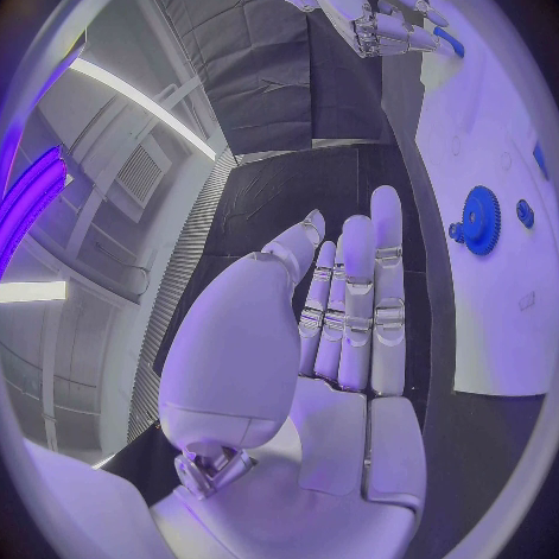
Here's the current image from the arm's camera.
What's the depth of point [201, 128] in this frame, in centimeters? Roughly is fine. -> 203cm
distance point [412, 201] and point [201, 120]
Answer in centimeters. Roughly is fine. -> 297cm
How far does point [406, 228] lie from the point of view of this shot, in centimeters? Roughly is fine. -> 64cm
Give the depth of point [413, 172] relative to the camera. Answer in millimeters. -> 252mm
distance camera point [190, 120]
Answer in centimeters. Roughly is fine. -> 184cm
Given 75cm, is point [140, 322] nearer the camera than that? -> Nope
